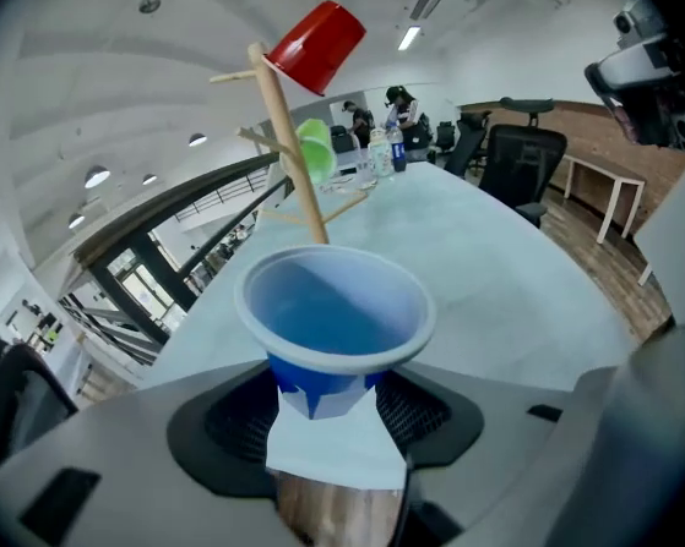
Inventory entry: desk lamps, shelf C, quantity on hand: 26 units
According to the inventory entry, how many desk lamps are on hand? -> The entry lists 26 units on hand.
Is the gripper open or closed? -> Closed on an object
I'd like the distance from the camera to the mug tree @ <293, 145>. [cm] No need to be exact. Number only. -> 17
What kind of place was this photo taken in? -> It was taken in an office-like indoor space with a long pale table and black office chairs.
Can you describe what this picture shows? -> A wide-angle view from a gripper shows a blue cup held in front of a wooden rack with red and green cups on it, on a pale table in an office with people in the background.
